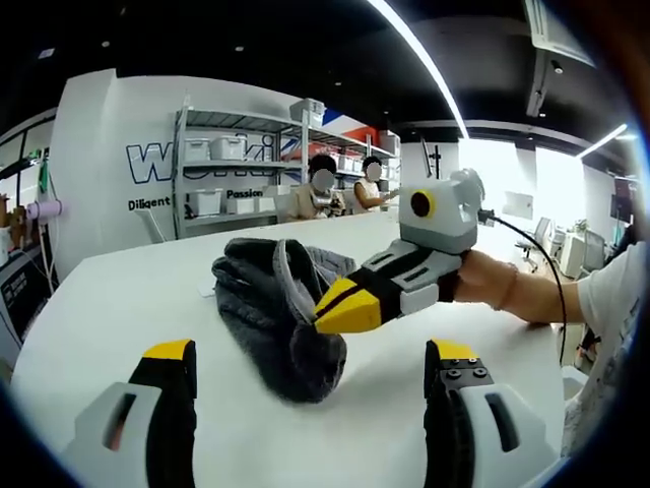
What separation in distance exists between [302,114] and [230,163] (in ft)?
3.421

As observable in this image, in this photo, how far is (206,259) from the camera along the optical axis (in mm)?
528

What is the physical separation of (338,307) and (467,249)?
13.8 centimetres

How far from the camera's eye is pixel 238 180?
2.300 meters

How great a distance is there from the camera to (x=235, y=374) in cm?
18.1

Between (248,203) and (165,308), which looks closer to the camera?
(165,308)

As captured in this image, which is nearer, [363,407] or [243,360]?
[363,407]

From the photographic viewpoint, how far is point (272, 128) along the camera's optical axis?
7.226 feet

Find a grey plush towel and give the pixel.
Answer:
(266, 301)

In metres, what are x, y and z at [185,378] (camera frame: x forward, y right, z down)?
(0.065, -0.059, 0.057)

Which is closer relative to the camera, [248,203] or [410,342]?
[410,342]

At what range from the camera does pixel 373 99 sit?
3.084m

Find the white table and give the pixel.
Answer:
[102,295]

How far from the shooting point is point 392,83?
2.484m

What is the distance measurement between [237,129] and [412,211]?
2.567m

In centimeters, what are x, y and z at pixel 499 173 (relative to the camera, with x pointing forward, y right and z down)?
(290.6, 336.4, -138.0)

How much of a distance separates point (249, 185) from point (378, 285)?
2.544 m

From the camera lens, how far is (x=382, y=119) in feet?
11.784

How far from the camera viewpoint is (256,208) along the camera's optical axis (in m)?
2.163
